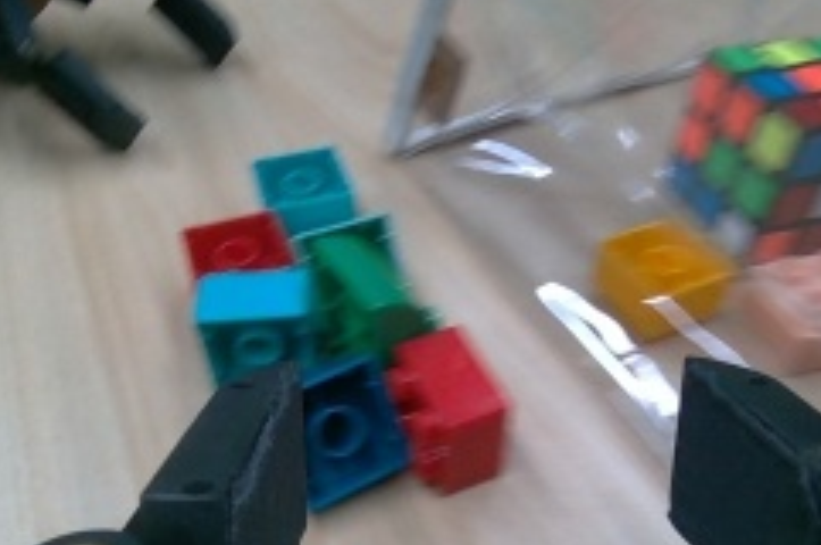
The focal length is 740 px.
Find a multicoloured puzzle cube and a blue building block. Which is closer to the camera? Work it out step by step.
Multicoloured puzzle cube: at (809, 127), depth ≈ 22.4 cm
Blue building block: at (355, 441), depth ≈ 19.7 cm
Depths: 19.7 < 22.4
Closer to the camera: blue building block
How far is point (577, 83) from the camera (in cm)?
35.1
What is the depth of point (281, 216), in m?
0.251
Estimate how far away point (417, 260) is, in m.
0.269
